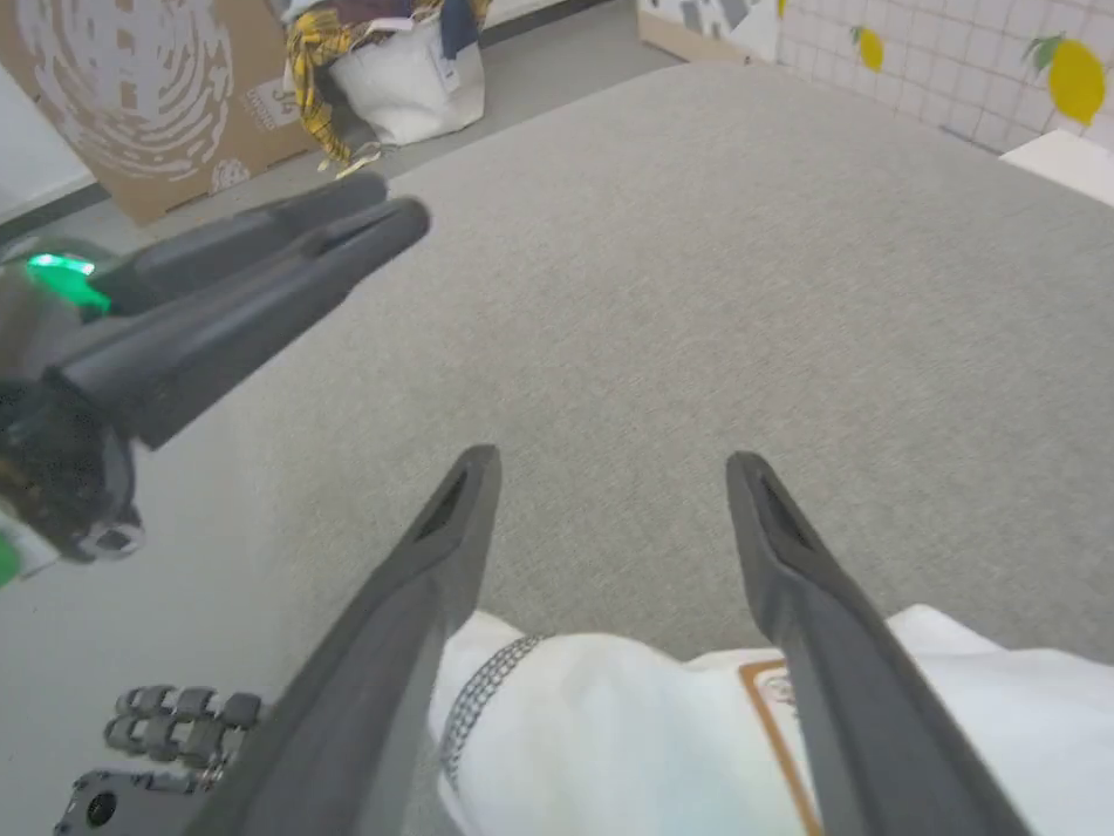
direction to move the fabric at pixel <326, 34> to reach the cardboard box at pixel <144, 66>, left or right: left
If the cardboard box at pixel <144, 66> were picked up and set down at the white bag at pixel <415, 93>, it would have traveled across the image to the right.
